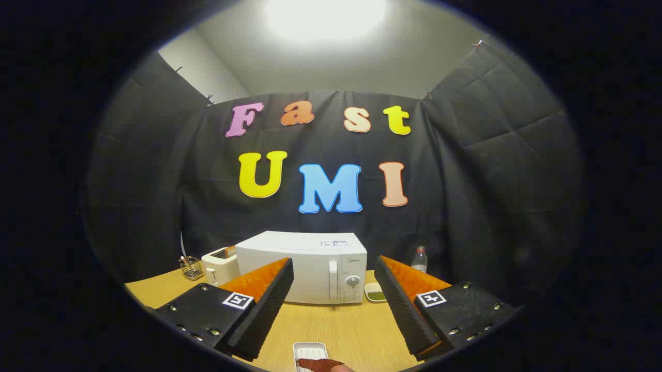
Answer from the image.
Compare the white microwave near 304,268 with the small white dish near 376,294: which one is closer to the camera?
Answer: The white microwave.
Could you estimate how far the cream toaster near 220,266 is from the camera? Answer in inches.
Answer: About 16.3 in.
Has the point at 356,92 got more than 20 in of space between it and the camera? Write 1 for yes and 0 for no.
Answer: 1
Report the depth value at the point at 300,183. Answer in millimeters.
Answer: About 919 mm.
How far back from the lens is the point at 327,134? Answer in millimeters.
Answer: About 977 mm.
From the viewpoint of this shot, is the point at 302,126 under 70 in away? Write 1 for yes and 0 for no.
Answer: 1
